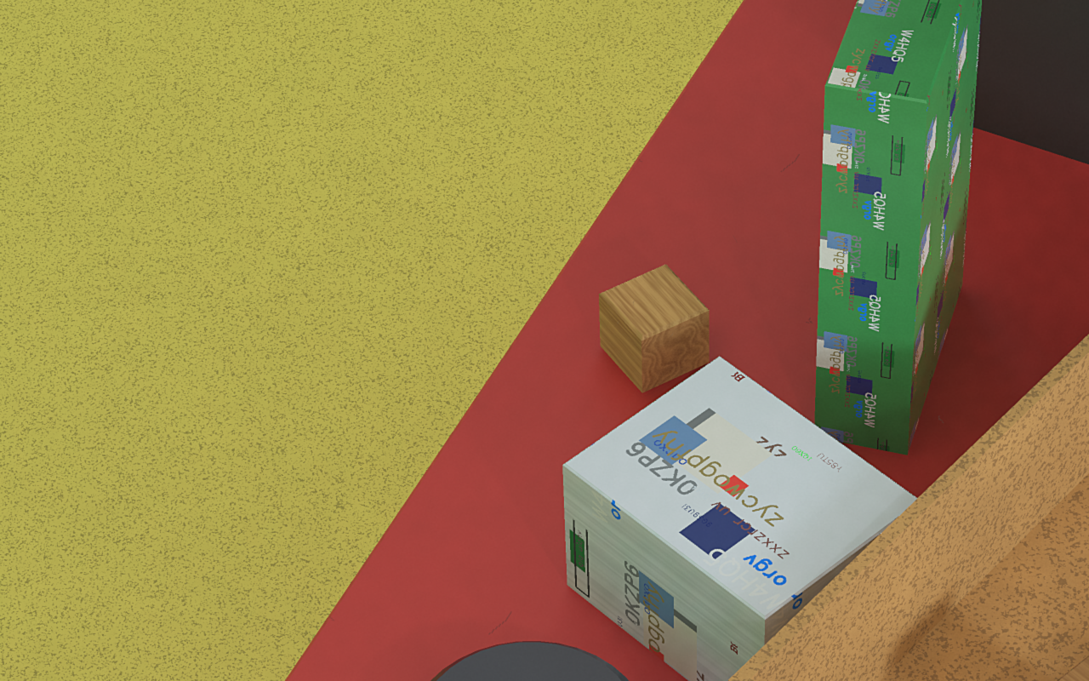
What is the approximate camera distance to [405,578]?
4.518 ft

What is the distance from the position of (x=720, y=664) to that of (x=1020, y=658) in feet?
0.370

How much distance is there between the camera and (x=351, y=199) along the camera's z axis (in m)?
2.453

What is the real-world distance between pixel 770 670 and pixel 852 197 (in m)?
0.185

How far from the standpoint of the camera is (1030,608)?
1354mm

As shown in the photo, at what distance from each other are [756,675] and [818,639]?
0.037 metres

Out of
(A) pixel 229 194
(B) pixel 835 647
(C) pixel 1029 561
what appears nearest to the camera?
(B) pixel 835 647

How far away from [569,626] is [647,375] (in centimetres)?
12.4

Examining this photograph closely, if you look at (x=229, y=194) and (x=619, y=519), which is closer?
(x=619, y=519)

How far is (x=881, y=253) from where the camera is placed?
134.4 cm

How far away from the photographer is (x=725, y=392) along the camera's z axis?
1348 mm

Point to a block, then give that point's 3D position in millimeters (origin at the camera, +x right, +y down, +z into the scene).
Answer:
[654,328], at (43, -5, 1424)

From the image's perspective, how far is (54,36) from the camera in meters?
2.583

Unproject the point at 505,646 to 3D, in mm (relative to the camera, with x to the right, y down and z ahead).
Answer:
(-14, 108, 1306)

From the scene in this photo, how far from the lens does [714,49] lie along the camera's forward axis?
1589mm

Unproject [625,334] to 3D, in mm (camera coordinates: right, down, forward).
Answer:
(32, -2, 1432)

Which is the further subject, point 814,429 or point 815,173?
point 815,173

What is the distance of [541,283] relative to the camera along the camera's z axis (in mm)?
2390
